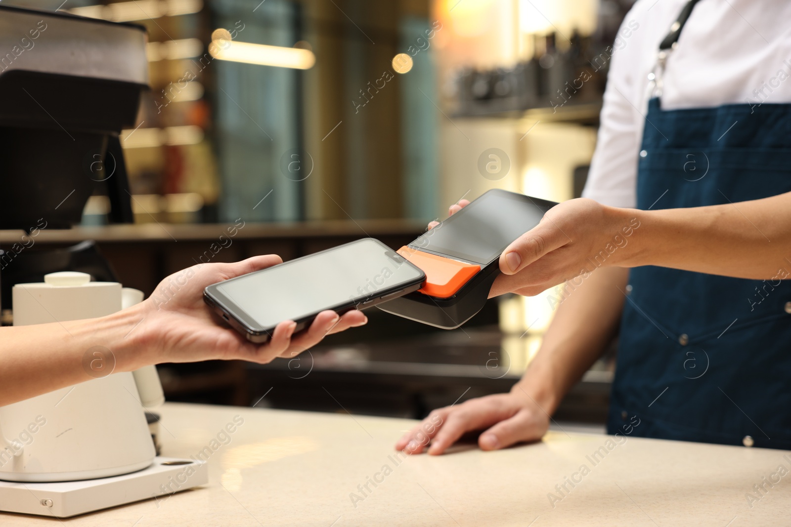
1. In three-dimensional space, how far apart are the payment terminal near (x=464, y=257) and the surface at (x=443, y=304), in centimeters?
5.0 cm
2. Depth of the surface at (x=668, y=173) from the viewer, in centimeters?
114.2 cm
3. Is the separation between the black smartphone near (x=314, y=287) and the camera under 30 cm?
no
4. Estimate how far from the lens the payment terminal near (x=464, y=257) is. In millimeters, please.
894 mm
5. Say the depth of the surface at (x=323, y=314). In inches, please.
31.5 in
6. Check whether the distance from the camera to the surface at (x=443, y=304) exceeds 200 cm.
no
